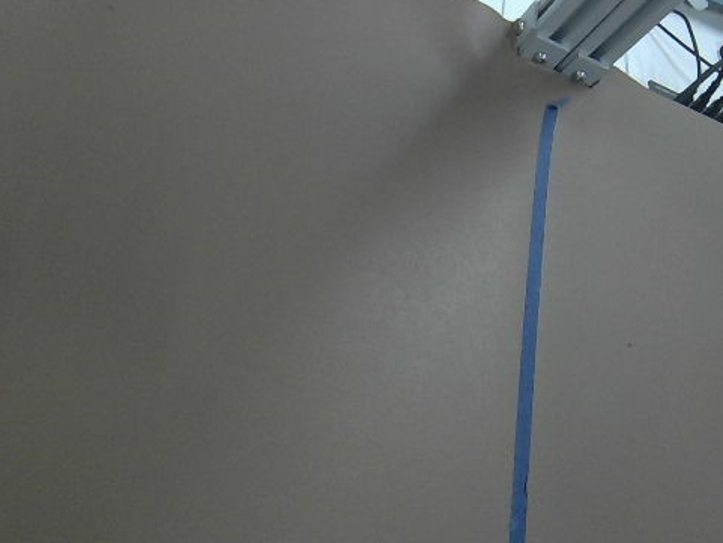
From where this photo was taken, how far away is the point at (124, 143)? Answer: I'd say 36.7 cm.
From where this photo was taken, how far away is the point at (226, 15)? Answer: I'd say 41.8 cm.
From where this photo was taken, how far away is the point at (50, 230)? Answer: I'd say 33.7 cm.
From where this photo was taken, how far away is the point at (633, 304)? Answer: I'd say 45.3 cm.
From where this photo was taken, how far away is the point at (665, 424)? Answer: I'd say 42.7 cm.
